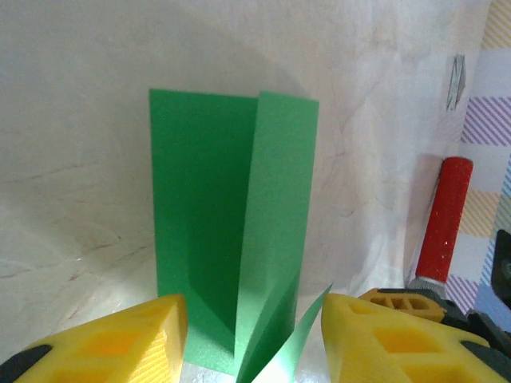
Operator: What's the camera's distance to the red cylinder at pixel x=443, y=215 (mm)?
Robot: 445
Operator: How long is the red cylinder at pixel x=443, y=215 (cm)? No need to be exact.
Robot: 18
